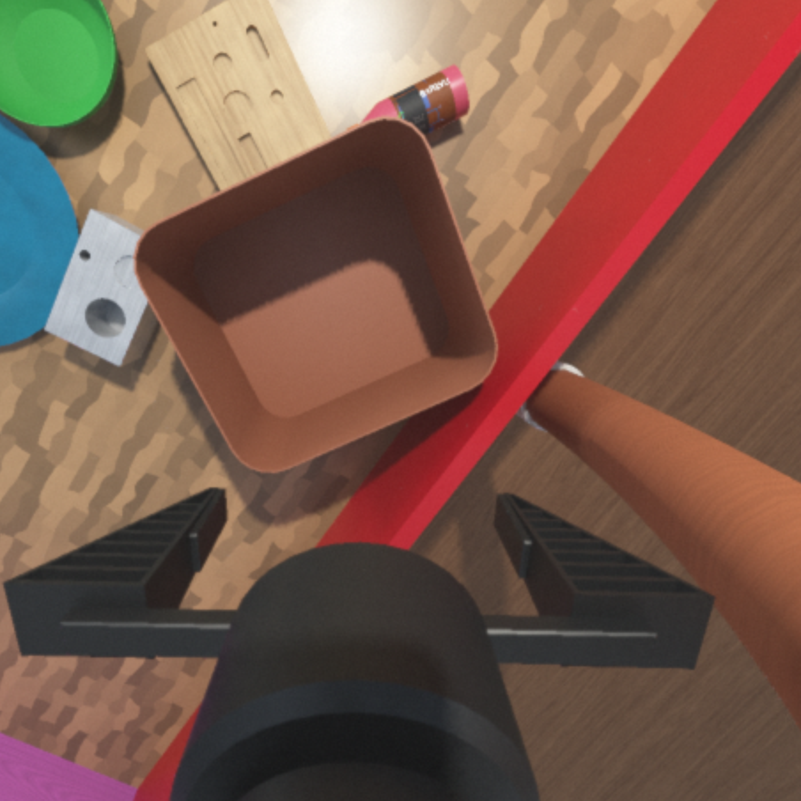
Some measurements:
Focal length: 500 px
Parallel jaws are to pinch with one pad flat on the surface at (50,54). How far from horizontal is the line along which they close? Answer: 90°.
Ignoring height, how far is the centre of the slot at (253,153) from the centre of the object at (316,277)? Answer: 6.8 inches.
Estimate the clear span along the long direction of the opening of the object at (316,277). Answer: 10.2 inches.
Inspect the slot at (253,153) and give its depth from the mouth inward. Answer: 0.2 inches.
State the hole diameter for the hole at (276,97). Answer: 0.5 inches.
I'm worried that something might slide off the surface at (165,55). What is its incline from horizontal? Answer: 0°.
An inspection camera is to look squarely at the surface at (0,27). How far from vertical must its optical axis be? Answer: 36°.
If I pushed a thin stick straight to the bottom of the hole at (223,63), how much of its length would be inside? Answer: 0.2 inches.
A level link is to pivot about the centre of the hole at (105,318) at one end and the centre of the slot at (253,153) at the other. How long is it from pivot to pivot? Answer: 9.2 inches.
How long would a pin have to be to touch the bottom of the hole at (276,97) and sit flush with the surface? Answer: 0.2 inches.
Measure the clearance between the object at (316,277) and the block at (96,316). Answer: 0.3 inches.
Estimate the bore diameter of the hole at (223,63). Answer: 0.8 inches.
